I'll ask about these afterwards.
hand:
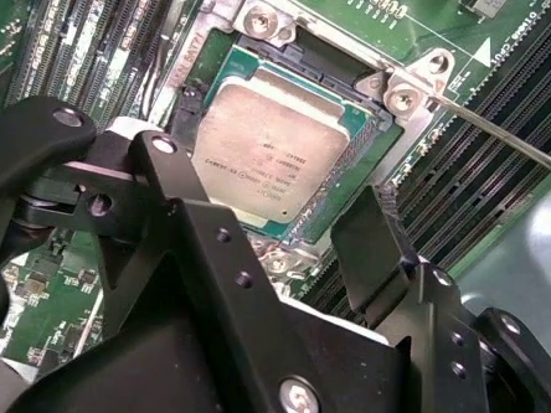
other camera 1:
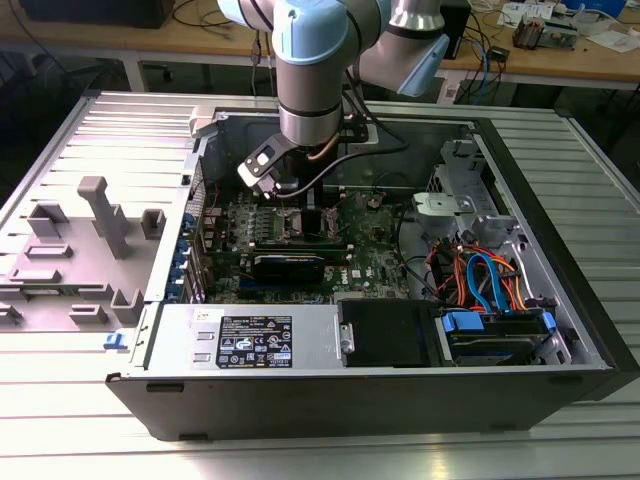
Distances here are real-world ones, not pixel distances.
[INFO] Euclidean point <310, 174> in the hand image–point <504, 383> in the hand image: 0.08 m
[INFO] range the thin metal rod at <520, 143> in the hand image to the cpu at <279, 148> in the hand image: 0.07 m
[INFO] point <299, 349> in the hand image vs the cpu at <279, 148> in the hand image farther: the cpu at <279, 148> in the hand image
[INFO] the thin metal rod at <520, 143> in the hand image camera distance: 0.11 m
